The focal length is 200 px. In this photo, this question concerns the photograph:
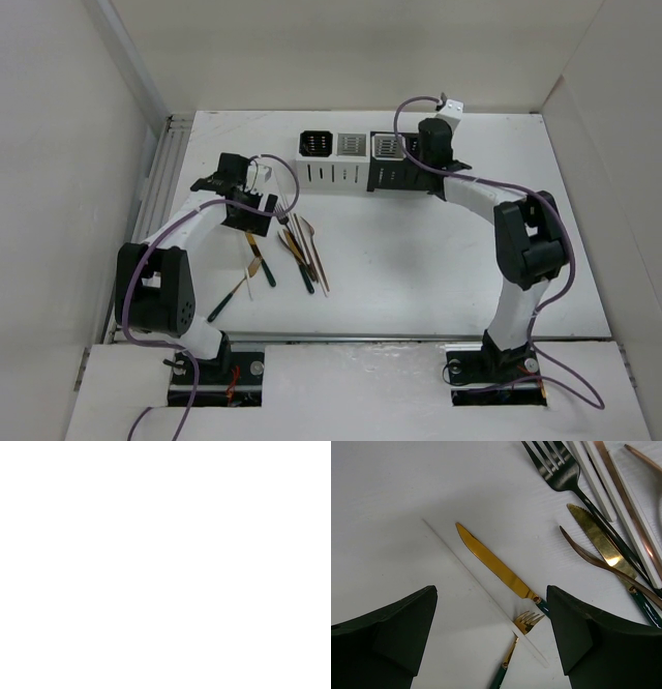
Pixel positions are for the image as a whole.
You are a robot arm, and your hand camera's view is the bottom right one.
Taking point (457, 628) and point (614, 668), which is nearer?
point (614, 668)

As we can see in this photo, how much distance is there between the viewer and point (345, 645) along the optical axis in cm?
6.2

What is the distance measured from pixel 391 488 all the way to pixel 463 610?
14.4 centimetres

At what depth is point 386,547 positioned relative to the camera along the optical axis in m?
0.203

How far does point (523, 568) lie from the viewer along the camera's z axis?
0.207m

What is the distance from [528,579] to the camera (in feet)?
0.695

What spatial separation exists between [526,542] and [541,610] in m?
0.079

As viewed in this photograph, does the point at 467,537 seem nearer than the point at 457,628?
Yes

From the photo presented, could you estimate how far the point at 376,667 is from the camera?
0.078m

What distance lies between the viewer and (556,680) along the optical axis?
283 mm

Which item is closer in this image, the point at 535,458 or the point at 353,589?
the point at 535,458

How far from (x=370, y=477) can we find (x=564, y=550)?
0.614ft

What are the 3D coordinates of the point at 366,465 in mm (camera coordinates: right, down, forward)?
(-112, -87, 170)

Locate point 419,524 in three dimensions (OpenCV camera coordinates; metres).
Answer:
(-0.074, -0.041, 0.191)

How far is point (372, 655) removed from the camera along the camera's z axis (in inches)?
2.94

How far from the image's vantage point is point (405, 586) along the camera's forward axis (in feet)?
0.732

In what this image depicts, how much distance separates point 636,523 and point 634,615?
0.109 metres
